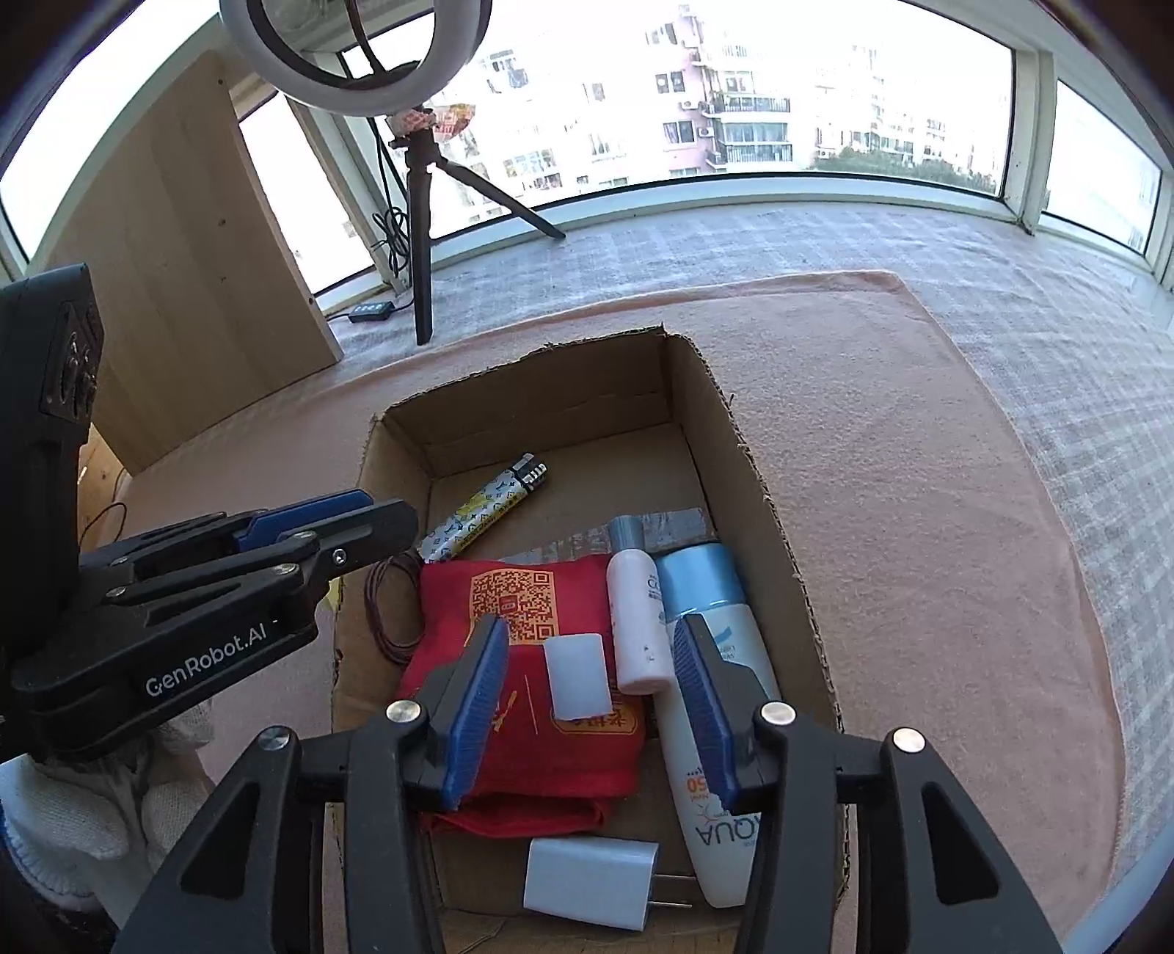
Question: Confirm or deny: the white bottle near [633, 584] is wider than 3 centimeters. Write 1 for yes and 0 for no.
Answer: 0

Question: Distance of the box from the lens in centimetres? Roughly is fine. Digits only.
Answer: 25

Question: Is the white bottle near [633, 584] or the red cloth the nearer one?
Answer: red cloth

